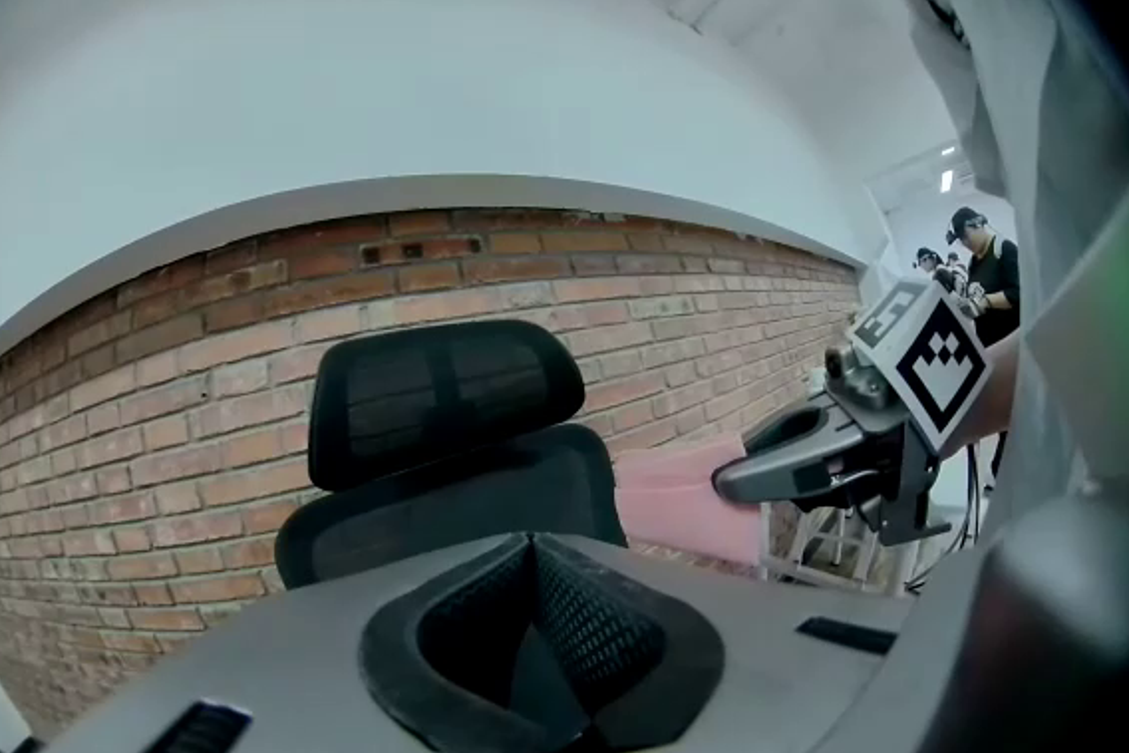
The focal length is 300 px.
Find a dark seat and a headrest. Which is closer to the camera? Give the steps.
Dark seat: at (440, 444), depth ≈ 37.6 cm
Headrest: at (404, 398), depth ≈ 34.1 cm
Comparison: 34.1 < 37.6
Closer to the camera: headrest
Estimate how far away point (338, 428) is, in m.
0.283
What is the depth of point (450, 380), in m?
0.376
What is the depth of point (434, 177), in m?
0.414
